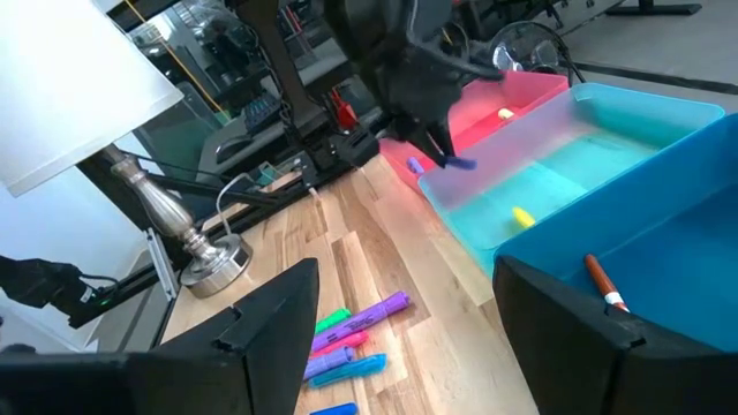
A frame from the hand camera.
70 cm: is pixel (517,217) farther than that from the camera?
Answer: No
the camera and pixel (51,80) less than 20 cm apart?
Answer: No
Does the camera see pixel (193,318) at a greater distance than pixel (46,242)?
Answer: No
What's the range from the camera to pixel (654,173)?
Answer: 31.7 cm
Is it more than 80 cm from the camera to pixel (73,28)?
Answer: No
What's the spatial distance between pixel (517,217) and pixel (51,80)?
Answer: 60.4 cm
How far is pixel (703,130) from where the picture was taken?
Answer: 31.1 cm
